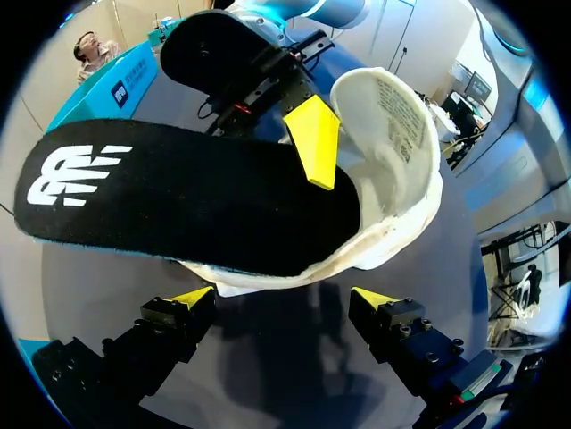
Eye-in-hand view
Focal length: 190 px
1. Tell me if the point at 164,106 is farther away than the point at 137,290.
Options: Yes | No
Yes
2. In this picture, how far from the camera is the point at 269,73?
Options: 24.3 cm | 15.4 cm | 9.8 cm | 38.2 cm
9.8 cm
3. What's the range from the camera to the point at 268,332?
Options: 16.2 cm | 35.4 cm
16.2 cm
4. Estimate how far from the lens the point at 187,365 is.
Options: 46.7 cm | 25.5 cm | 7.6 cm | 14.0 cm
14.0 cm
